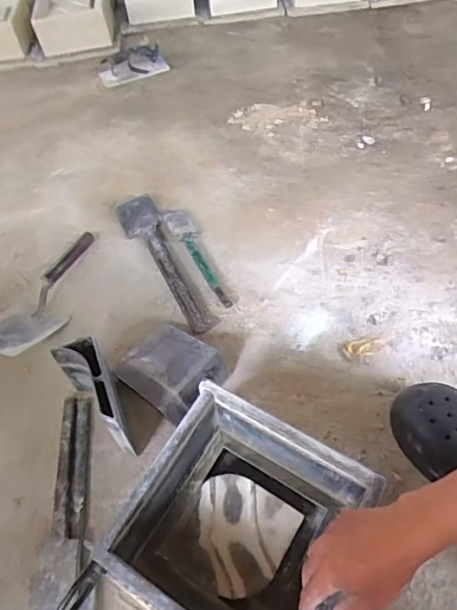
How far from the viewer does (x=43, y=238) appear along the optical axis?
926 millimetres

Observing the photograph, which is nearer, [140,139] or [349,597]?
[349,597]

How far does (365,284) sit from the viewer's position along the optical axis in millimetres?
831

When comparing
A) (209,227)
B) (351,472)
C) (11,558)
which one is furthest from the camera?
(209,227)

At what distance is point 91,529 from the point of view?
2.068ft

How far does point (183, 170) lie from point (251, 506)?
2.196 feet

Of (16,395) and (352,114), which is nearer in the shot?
(16,395)

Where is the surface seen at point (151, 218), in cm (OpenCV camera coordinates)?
(-14.2, -16.0, 90.6)

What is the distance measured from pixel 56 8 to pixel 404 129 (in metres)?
0.997

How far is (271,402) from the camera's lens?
71.9cm

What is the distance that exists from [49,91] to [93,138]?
0.302 meters

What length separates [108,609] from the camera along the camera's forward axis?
1.899 feet

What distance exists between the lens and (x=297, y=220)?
0.919m

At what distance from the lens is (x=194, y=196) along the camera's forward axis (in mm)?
951

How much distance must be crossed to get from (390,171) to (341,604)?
2.710ft

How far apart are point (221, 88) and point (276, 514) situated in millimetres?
1003

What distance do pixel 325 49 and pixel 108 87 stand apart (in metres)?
0.574

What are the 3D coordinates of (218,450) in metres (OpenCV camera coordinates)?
(-0.013, 0.189, 0.638)

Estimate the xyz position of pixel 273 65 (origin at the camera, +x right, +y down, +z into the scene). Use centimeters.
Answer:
(11.4, -61.3, 125.2)

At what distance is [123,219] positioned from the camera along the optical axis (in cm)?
92.1

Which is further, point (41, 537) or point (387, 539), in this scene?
point (41, 537)

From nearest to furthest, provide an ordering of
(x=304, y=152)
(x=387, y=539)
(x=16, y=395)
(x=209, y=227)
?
1. (x=387, y=539)
2. (x=16, y=395)
3. (x=209, y=227)
4. (x=304, y=152)

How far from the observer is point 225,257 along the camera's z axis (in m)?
0.866
